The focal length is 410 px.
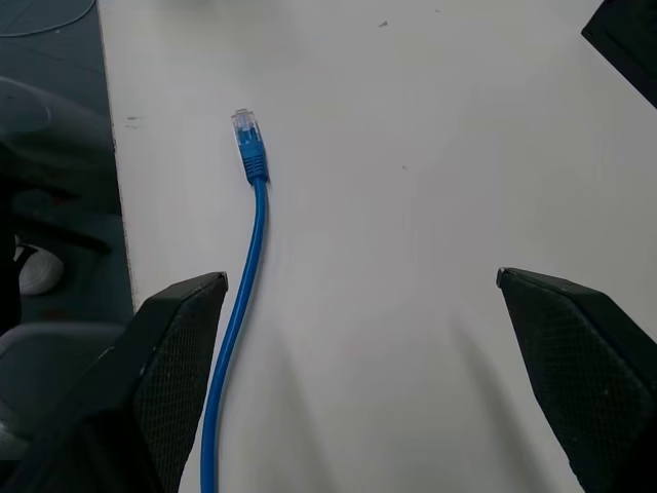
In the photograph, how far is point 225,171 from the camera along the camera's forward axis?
203 millimetres

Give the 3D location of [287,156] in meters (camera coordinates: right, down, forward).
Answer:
(-0.018, -0.046, 0.208)

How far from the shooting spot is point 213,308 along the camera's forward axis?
92 mm

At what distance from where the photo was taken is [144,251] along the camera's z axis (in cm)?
18.4

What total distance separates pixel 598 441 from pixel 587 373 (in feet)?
0.035

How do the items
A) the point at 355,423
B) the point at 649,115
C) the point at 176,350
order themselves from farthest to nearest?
the point at 649,115 → the point at 355,423 → the point at 176,350

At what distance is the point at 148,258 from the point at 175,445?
129mm

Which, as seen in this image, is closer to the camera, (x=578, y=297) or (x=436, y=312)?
(x=578, y=297)

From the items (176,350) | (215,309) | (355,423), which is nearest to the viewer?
(176,350)

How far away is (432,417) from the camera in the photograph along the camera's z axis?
15.0 centimetres

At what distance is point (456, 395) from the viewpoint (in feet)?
0.504

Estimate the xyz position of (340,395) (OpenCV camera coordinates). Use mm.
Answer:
(6, 58, 154)

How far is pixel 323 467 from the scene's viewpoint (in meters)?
0.143

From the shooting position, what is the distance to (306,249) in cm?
18.4

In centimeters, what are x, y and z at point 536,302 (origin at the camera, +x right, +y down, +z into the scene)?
(4.5, 1.2, 8.6)

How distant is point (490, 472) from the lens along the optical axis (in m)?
0.141

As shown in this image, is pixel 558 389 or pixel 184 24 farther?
pixel 184 24

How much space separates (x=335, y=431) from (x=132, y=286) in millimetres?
106

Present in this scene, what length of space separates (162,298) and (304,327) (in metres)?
0.095

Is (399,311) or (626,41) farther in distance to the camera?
(626,41)

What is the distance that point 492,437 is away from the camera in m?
0.146

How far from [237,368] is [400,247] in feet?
0.290
